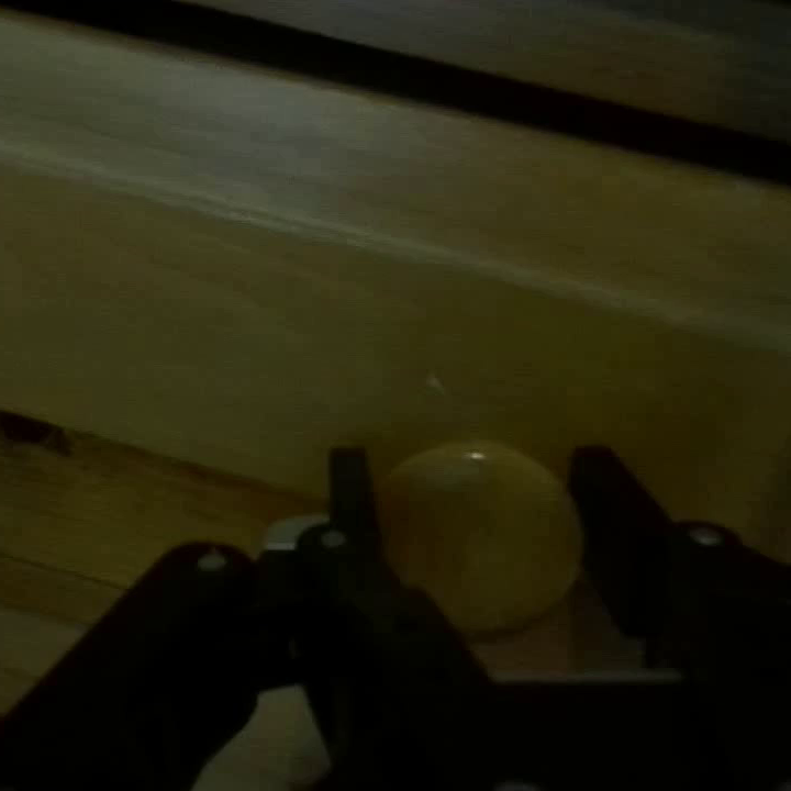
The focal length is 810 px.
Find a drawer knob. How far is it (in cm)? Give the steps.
Pixel: (480, 543)
Opposite edges: (461, 441), (503, 630)
Size in pixels = sqrt((503 - 461)^2 + (630 - 441)^2) = 194 px
Real size: about 4.1 cm
Distance from the camera = focal length * real size / size in pixels = 810 * 4.1 / 194 = 17.1 cm
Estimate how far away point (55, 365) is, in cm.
18.0
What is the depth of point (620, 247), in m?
0.15
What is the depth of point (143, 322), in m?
0.17
